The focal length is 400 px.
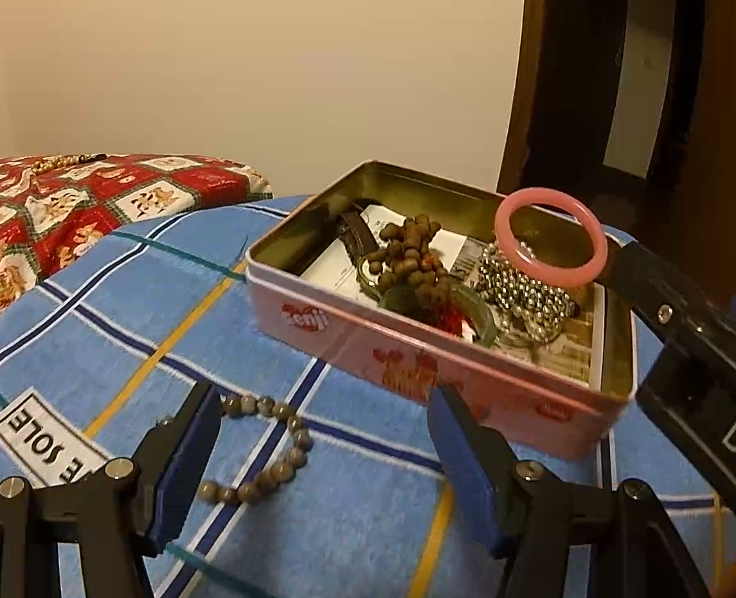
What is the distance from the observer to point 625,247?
0.112 meters

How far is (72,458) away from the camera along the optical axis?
132 mm

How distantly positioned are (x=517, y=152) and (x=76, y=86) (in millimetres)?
1841

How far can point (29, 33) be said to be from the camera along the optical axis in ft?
3.365

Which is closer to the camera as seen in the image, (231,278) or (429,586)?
(429,586)

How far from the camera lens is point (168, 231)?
26.5 cm

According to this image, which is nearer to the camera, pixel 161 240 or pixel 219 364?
pixel 219 364

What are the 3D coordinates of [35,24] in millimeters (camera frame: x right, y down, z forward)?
(-1518, -1307, 999)

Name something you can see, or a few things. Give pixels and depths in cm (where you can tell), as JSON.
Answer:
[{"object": "pink tin", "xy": [421, 353], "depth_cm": 16.8}, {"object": "blue plaid cloth", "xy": [74, 334], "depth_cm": 18.4}, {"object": "pink bangle", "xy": [551, 238]}, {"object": "grey-brown bead bracelet", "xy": [264, 449]}]

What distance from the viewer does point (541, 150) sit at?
2538mm

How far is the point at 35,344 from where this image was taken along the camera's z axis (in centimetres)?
16.8

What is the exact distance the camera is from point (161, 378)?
0.178 metres

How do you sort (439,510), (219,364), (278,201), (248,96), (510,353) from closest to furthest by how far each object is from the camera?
(439,510) < (219,364) < (510,353) < (278,201) < (248,96)

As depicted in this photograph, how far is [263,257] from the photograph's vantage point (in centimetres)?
20.8

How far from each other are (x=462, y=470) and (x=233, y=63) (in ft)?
4.675

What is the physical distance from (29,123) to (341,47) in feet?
5.632

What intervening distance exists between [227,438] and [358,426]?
0.059m

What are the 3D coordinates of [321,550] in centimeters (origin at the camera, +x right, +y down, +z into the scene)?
(-1.5, 9.4, 12.6)
